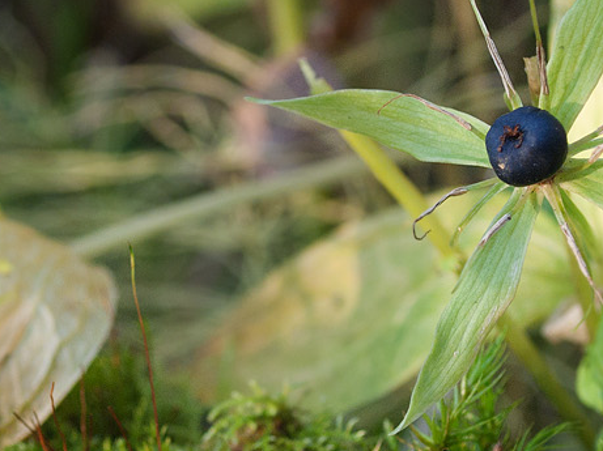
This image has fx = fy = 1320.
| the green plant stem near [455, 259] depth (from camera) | 18.8 centimeters |
